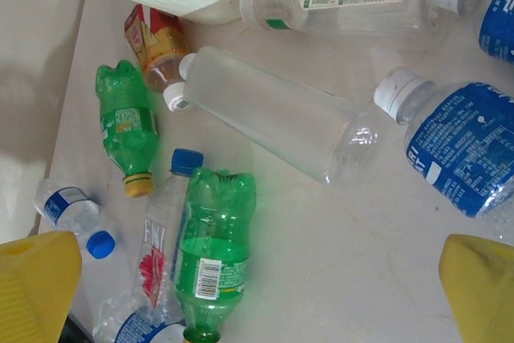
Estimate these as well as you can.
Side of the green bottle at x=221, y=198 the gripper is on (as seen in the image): right
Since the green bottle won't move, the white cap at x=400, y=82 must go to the left in the image to meet it.
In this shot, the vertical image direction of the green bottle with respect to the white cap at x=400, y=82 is down.
